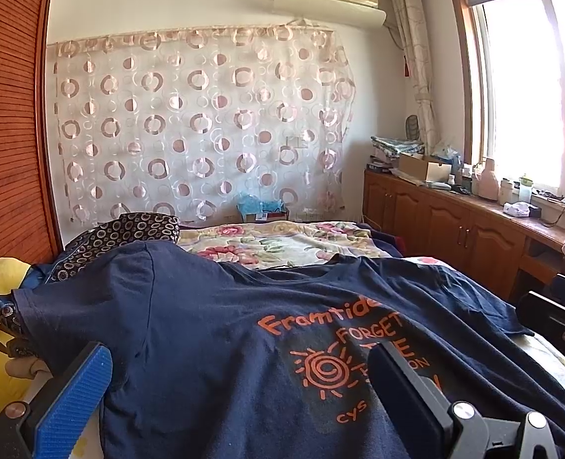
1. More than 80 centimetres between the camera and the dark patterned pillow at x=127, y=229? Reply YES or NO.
NO
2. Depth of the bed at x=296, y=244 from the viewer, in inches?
53.1 inches
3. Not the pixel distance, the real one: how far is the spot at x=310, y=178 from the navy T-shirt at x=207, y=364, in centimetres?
204.5 centimetres
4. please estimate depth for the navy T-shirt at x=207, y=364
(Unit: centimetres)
27.0 centimetres
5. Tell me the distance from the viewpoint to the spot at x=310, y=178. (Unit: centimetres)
223.3 centimetres
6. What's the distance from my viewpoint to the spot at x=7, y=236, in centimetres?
70.5 centimetres
